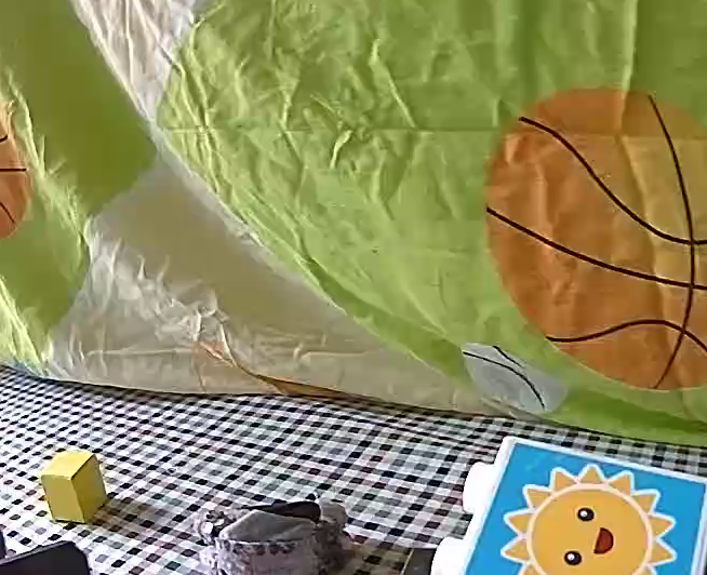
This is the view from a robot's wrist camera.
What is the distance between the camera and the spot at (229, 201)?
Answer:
43.3 cm.
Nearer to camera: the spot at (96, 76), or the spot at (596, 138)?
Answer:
The spot at (596, 138).
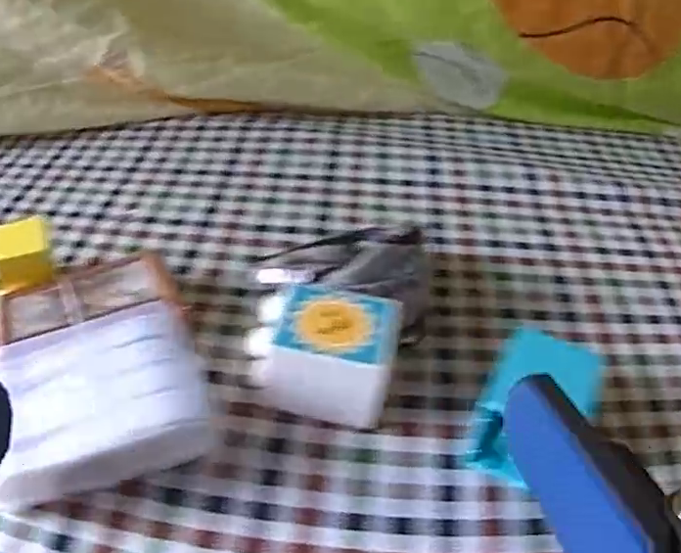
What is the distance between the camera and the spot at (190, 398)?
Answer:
17.2 cm.
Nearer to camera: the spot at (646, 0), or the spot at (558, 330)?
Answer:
The spot at (558, 330).
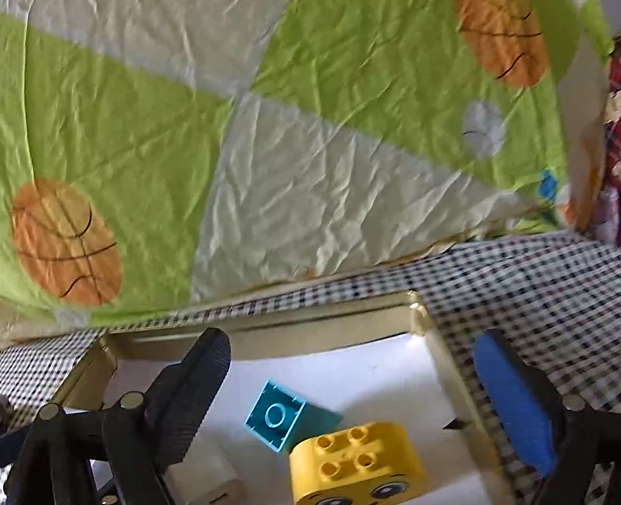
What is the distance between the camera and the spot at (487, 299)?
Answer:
26.4 cm.
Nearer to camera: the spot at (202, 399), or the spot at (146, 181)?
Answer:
The spot at (202, 399).
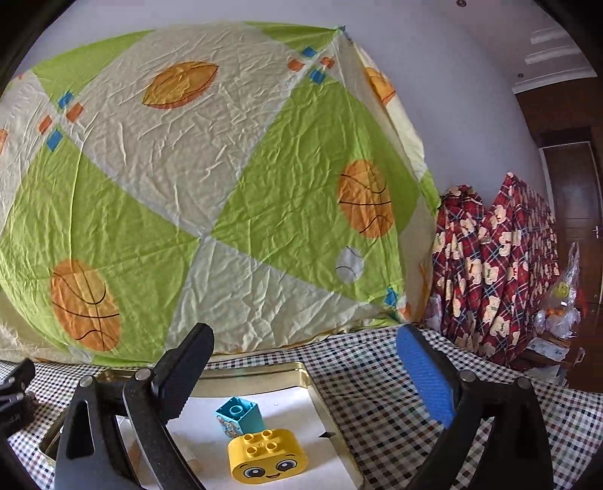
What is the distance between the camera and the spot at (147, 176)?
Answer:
28.2 cm.
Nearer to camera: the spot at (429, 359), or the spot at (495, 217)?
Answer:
The spot at (429, 359).
